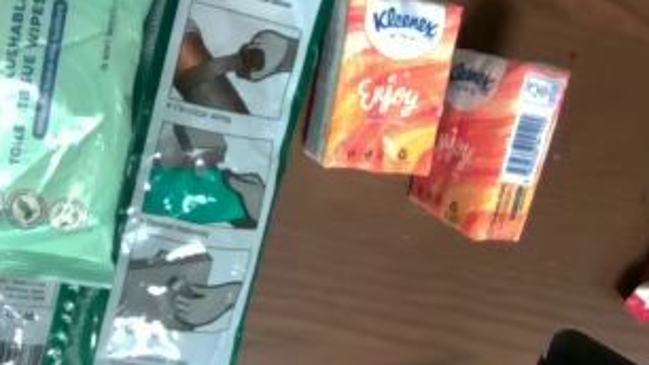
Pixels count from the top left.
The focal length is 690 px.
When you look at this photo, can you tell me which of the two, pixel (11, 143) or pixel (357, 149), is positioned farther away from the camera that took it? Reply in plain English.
Pixel (357, 149), it's more distant.

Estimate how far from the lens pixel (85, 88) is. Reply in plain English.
Roughly 23.0 centimeters from the viewpoint.

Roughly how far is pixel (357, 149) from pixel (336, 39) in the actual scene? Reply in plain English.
Close to 4.6 centimeters.

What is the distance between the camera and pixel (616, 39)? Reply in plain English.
Roughly 36.1 centimeters.

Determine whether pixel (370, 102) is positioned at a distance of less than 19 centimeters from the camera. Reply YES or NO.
NO

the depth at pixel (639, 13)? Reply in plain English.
36.2 centimeters or so.

